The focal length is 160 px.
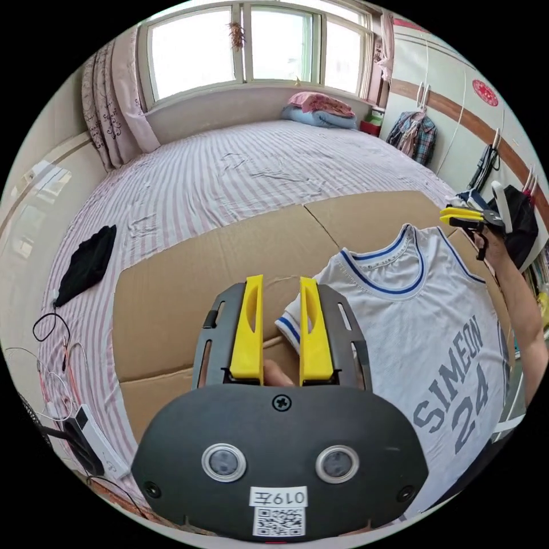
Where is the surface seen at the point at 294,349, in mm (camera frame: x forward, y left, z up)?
(262, -32, -123)

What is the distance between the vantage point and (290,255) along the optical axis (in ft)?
1.160

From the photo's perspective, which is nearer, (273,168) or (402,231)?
(402,231)

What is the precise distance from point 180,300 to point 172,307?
0.077 feet

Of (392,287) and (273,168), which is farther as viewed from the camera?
(273,168)

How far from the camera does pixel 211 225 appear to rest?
1.472ft

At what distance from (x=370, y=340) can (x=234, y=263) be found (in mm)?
315

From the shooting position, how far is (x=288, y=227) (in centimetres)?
39.6

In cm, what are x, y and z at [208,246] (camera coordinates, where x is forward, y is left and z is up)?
(36.9, 16.6, 7.6)

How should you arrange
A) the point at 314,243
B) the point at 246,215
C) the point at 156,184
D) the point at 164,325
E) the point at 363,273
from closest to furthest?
1. the point at 164,325
2. the point at 363,273
3. the point at 314,243
4. the point at 246,215
5. the point at 156,184

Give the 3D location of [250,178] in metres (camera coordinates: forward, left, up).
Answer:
(0.605, 0.112, 0.424)

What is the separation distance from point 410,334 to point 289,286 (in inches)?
11.06

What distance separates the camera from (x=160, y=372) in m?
0.230

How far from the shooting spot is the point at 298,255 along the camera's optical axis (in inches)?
13.92

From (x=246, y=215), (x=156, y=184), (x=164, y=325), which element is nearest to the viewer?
(x=164, y=325)

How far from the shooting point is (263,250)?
0.359 meters

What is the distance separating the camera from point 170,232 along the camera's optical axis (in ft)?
1.443

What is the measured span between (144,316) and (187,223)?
31.7cm

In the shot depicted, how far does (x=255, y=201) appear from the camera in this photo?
518 mm

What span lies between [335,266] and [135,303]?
474 mm

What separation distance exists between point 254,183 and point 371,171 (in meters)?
0.667

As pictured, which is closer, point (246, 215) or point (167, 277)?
point (167, 277)

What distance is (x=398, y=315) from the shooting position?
27.7cm
